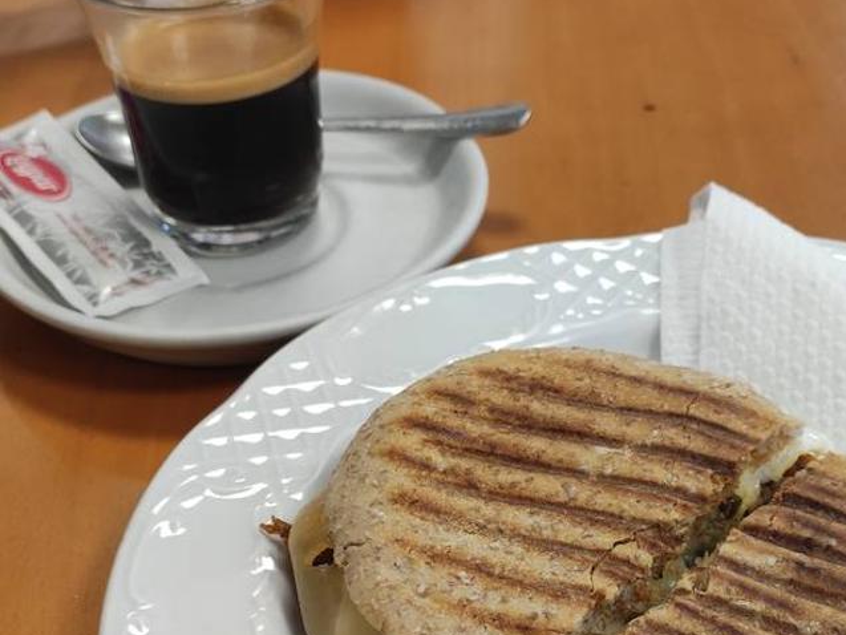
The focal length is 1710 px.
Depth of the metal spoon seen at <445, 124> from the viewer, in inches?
approximately 18.6 in
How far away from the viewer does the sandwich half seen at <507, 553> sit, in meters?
approximately 0.317 m
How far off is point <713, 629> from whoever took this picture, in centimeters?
approximately 30.4 cm
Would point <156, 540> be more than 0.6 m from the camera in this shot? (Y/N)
N
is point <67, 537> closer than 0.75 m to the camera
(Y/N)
Y
